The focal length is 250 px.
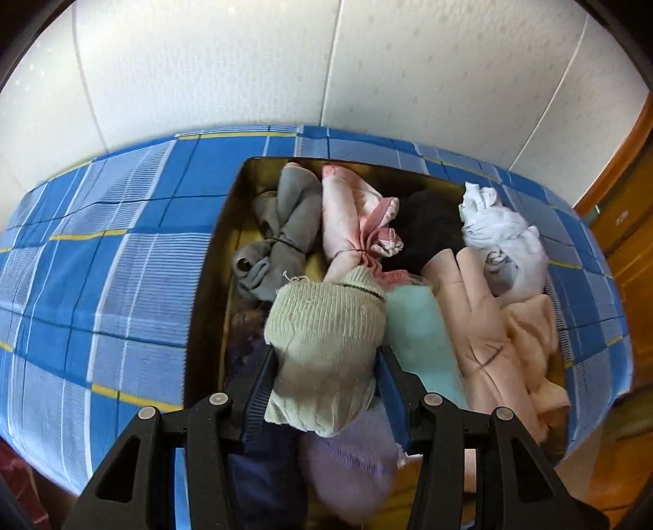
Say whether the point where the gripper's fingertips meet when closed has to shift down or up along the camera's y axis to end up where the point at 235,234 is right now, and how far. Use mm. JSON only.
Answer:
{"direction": "up", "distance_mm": 72}

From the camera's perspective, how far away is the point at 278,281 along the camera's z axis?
15.9 centimetres

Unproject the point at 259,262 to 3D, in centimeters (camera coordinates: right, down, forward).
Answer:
(-4.2, -1.3, 15.7)

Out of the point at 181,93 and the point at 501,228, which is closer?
the point at 501,228

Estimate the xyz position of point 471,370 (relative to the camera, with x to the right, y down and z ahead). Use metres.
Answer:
(0.089, 0.054, 0.127)

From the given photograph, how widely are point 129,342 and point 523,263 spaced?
1.097 feet

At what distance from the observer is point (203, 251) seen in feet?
0.67

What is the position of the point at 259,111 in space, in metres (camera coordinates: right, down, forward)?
(-0.098, -0.252, 0.300)

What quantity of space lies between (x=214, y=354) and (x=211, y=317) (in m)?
0.02

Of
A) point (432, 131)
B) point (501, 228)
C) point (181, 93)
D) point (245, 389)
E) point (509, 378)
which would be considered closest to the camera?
point (245, 389)

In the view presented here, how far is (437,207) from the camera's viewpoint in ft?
0.70

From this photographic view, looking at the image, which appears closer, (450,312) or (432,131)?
(450,312)

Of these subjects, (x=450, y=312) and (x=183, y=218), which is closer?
(x=450, y=312)

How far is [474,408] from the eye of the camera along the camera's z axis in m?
0.12

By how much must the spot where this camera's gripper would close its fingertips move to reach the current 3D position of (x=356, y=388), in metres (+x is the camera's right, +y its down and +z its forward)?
(0.014, 0.014, -0.024)

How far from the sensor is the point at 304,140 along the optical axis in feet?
0.94

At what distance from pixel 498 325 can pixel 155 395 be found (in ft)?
0.82

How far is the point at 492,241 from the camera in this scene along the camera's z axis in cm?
18.6

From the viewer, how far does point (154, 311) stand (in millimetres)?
172

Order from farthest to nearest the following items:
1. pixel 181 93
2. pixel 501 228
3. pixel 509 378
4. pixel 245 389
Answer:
pixel 181 93, pixel 501 228, pixel 509 378, pixel 245 389

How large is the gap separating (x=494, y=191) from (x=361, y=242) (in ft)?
0.51

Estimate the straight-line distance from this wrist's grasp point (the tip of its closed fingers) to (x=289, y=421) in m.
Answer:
0.04

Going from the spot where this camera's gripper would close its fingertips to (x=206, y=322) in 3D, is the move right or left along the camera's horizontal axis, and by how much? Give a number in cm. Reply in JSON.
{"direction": "left", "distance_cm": 7.1}

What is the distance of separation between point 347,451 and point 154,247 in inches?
9.21

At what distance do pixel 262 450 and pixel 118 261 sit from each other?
218 mm

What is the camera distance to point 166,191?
0.23 meters

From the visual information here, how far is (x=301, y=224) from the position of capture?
0.19 metres
